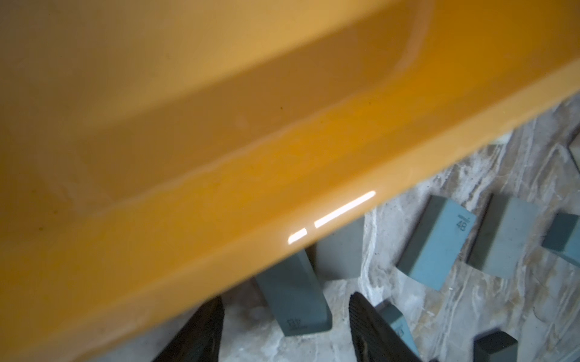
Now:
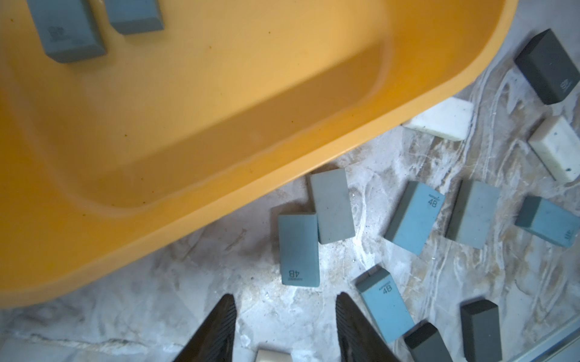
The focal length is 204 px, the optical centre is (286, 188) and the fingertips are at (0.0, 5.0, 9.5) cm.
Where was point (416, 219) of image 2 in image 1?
[440, 246]
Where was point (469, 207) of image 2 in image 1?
[501, 229]
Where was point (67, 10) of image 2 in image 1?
out of view
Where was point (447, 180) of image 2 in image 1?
[476, 194]
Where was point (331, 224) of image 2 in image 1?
[335, 256]
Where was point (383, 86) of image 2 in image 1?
[414, 64]
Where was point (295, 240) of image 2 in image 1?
[289, 281]
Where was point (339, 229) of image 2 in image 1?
[346, 263]
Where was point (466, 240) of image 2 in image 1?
[494, 269]
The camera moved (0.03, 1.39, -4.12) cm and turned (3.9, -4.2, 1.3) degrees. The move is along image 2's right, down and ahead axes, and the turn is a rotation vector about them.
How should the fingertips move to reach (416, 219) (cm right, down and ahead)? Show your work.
Same point in image 1: (440, 246)
Lens distortion: small
Without the rotation = (440, 246) rotated by (-3.9, 4.2, -1.3) degrees = (470, 261)
Parallax in x = 470 - 416 = 54 px
Pixels from centre = 470 - 286 = 184 px
Depth = (focal length · move right - pixels from centre · move ahead) / parallax = (204 · 0.03 - 184 · (-4.12)) / 54 = (6.12 - (-758.08)) / 54 = 764.2 / 54 = 14.2 cm
Right of the camera = (x - centre x) · depth / focal length = (416 - 286) · 14.2 / 204 = 9.0 cm
Down from the camera = (y - centre y) · depth / focal length = (219 - 188) · 14.2 / 204 = 2.2 cm
Offset = (right, down, depth) - fingertips = (9.0, 2.2, 14.2) - (0.0, 5.0, 9.5) = (9.0, -2.8, 4.7) cm
Between the fingers? no
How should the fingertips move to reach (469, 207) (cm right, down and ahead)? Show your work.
Same point in image 1: (501, 229)
Lens distortion: small
Without the rotation = (501, 229) rotated by (-3.9, 4.2, -1.3) degrees = (540, 242)
Parallax in x = 540 - 469 = 71 px
Pixels from centre = 540 - 286 = 254 px
Depth = (focal length · move right - pixels from centre · move ahead) / parallax = (204 · 0.03 - 254 · (-4.12)) / 71 = (6.12 - (-1046.48)) / 71 = 1052.6 / 71 = 14.8 cm
Right of the camera = (x - centre x) · depth / focal length = (469 - 286) · 14.8 / 204 = 13.3 cm
Down from the camera = (y - centre y) · depth / focal length = (207 - 188) · 14.8 / 204 = 1.4 cm
Offset = (right, down, depth) - fingertips = (13.3, 1.4, 14.8) - (0.0, 5.0, 9.5) = (13.3, -3.6, 5.3) cm
Between the fingers? no
